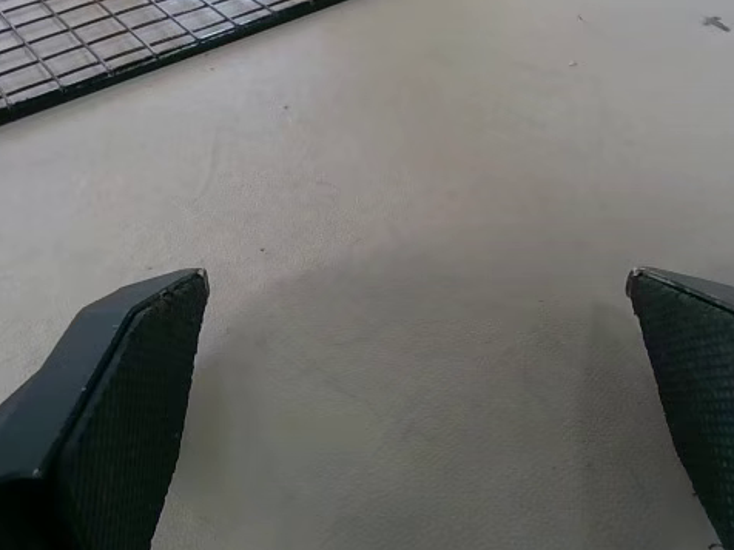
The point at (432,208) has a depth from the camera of 12.5 centimeters.
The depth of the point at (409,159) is 13.4 centimeters.
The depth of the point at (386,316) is 10.8 centimeters.
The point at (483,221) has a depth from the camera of 12.2 centimeters.
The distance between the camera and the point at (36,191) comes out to 12.7 centimeters.
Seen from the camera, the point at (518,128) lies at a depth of 14.1 centimeters.
